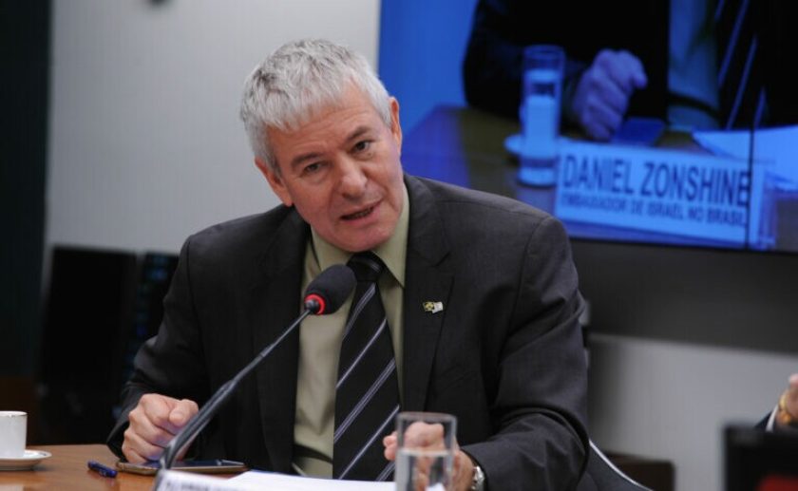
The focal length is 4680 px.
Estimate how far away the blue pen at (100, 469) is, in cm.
483.7
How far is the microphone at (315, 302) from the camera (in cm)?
470.0
